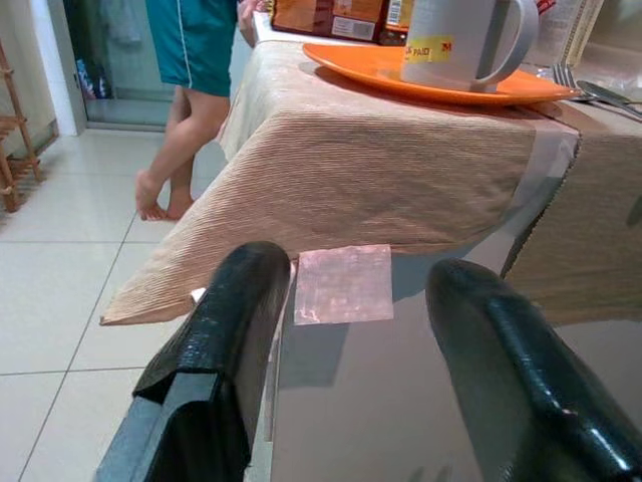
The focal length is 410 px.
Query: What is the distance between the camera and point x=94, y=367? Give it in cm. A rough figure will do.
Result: 96cm
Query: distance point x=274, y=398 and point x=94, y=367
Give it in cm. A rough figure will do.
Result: 72cm
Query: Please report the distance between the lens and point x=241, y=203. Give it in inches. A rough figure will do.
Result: 10in
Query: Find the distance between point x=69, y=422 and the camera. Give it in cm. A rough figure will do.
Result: 85cm
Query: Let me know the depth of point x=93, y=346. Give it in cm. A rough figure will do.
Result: 101cm
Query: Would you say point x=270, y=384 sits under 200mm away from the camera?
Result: No
